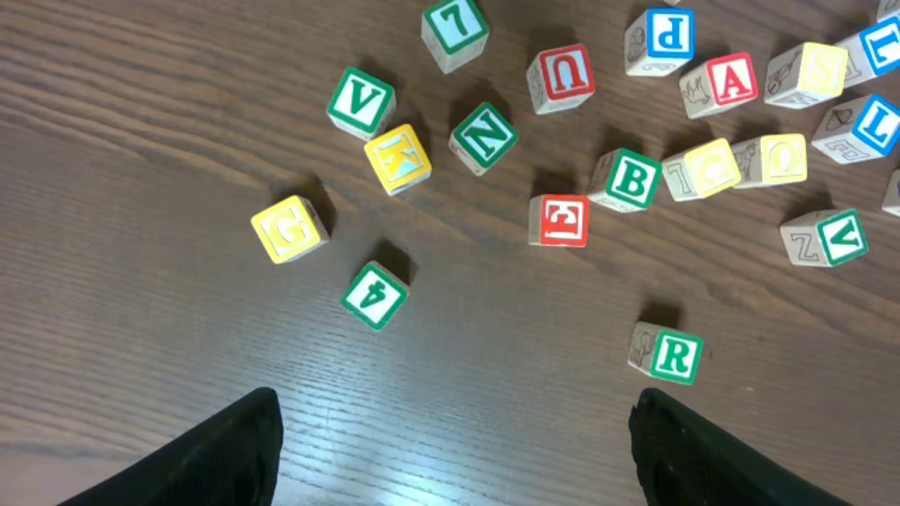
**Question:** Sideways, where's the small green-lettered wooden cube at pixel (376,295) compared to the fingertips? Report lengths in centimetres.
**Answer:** Left 4.4 centimetres

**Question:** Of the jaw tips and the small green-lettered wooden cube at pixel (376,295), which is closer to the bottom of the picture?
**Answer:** The jaw tips

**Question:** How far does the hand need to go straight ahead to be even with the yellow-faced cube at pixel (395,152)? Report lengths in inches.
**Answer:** 7.5 inches

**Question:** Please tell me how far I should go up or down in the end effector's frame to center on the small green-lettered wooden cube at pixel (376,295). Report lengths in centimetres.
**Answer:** Down 6.6 centimetres

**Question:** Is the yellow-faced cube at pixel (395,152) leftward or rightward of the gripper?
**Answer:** Left

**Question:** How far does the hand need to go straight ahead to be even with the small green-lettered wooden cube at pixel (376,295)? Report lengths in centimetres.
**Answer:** 15.6 centimetres

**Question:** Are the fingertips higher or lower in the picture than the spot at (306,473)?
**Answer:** Higher

